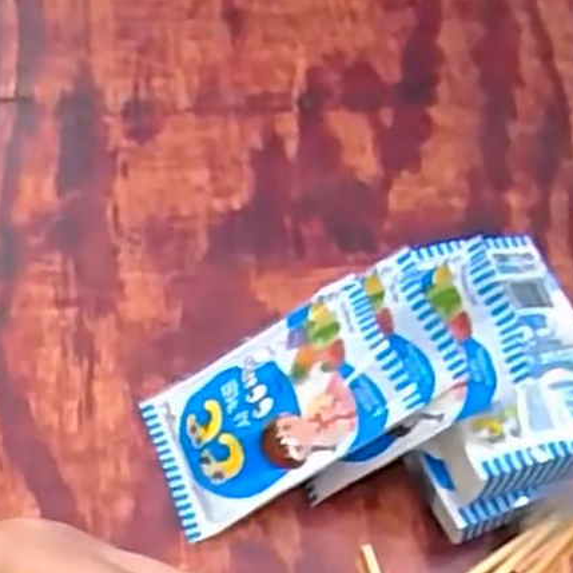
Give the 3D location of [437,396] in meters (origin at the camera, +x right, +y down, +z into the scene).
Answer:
(0.054, 0.040, 0.378)

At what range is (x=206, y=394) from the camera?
1.363 feet

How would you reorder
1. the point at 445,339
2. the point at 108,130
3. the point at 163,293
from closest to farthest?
the point at 445,339
the point at 163,293
the point at 108,130

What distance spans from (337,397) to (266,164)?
167 millimetres

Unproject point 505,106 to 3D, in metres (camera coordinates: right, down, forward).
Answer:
(0.113, -0.092, 0.561)

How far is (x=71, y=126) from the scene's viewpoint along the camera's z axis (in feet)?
1.734

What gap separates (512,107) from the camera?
22.05 inches

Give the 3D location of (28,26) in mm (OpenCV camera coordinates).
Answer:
(-134, -134, 568)

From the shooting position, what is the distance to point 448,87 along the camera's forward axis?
22.29 inches

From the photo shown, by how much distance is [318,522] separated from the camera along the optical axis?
40.2cm

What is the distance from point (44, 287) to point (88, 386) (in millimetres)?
55

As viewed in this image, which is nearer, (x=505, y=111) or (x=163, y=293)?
(x=163, y=293)

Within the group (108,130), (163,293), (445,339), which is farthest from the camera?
(108,130)

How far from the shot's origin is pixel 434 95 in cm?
56.2

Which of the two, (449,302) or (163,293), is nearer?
(449,302)

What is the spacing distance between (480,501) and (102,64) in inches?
12.04

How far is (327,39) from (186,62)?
7.8 centimetres

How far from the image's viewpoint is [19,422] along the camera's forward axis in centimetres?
42.2

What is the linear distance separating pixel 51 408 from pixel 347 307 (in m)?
0.129

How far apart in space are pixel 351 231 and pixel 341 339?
116 mm

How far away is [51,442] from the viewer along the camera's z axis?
16.31 inches

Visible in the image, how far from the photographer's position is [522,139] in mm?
549
